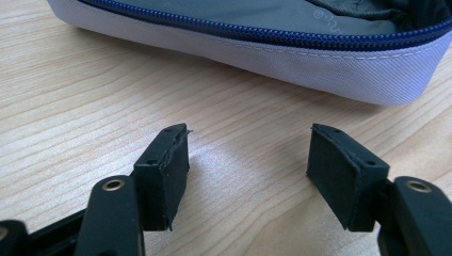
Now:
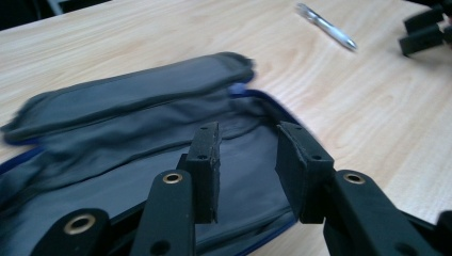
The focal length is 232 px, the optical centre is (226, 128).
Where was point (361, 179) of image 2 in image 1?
on the gripper
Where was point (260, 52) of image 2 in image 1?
out of view
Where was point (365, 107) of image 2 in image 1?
out of view
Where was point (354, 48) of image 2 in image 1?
out of view
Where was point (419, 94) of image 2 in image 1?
out of view
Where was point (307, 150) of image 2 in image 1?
on the gripper
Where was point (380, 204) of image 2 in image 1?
on the gripper
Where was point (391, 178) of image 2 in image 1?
out of view
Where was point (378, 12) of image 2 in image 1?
out of view
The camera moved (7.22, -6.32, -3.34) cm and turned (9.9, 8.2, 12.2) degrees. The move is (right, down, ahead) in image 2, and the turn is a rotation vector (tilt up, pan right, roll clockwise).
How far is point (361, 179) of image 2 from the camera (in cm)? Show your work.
In image 1: it moves with the camera, so can't triangulate
Depth by eye ~ 6.9 cm
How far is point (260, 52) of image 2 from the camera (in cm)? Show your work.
In image 1: out of view, so can't triangulate
Depth by eye ~ 30.6 cm
